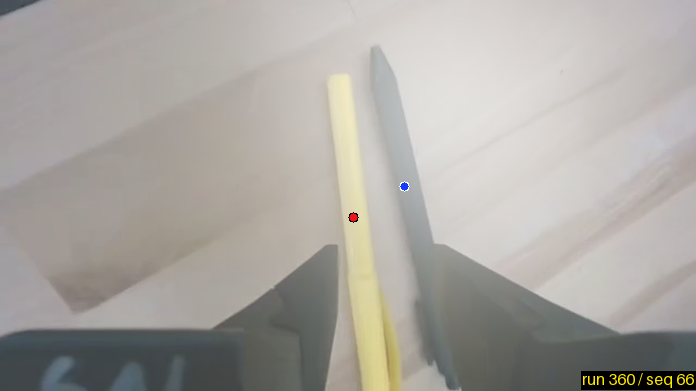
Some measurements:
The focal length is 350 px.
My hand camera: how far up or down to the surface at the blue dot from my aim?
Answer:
up: 1.1 cm
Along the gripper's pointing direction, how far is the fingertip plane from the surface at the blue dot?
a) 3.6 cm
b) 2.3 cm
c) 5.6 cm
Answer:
a
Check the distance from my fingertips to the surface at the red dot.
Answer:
2.8 cm
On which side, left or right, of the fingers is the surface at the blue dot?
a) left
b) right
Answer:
b
